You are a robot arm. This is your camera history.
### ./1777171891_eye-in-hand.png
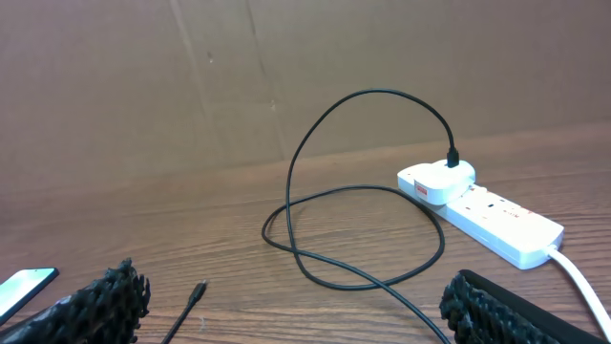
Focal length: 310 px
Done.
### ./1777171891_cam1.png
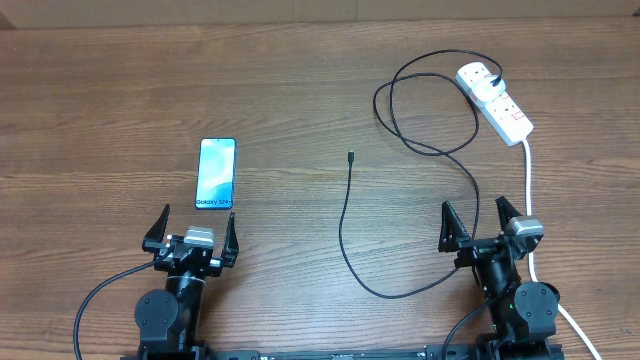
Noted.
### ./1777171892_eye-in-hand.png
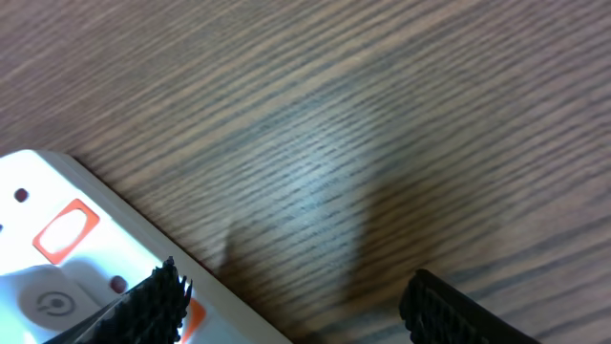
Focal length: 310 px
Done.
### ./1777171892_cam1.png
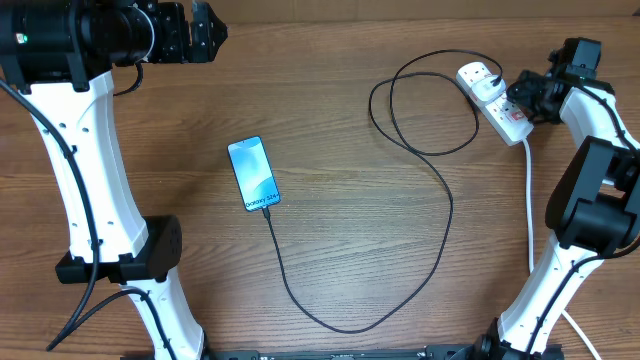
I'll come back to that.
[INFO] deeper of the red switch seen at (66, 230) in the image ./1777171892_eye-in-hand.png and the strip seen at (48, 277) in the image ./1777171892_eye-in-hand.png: red switch
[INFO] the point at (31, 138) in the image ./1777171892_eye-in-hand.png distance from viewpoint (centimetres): 15.3
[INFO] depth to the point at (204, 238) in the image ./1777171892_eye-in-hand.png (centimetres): 13.2
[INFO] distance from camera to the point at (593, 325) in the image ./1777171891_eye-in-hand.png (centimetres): 24.1
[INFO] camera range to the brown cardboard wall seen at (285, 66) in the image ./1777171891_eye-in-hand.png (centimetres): 58.4
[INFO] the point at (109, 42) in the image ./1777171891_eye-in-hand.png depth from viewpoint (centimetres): 61.4
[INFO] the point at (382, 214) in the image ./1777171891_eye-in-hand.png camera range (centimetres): 42.3
